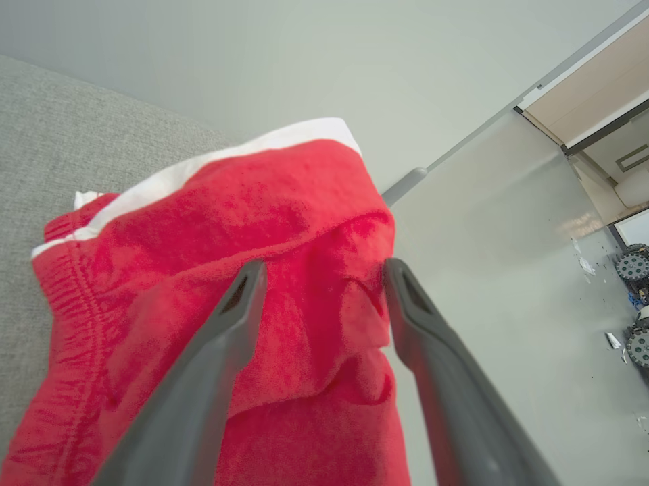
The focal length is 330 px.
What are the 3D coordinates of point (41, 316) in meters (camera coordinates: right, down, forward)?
(-0.125, 0.033, 0.140)

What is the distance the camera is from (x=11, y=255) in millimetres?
142

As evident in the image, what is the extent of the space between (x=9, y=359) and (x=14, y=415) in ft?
0.073

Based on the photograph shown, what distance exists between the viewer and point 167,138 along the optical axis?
23.0cm

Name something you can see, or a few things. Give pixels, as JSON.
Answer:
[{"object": "garment", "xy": [203, 223]}]

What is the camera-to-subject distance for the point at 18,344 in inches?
5.14

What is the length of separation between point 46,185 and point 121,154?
47mm

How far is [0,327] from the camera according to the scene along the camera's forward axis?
0.129 m

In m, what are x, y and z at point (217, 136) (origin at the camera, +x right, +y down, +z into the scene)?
(-0.086, -0.086, 0.264)

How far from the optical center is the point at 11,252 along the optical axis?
0.142 m

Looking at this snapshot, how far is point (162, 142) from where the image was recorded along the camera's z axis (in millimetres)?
225

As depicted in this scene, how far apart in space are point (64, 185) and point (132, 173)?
0.123 ft

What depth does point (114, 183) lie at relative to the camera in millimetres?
187

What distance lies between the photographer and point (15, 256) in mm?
143
